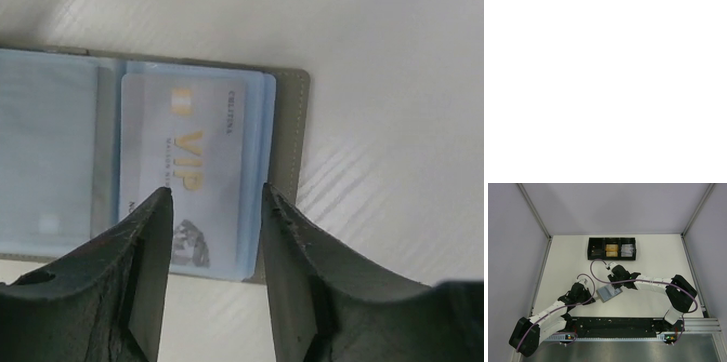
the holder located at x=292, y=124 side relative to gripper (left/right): Right
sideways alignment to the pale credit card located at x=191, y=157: Left by 0.5 inches
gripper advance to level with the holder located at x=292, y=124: 1.9 inches
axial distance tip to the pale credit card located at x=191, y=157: 1.3 inches
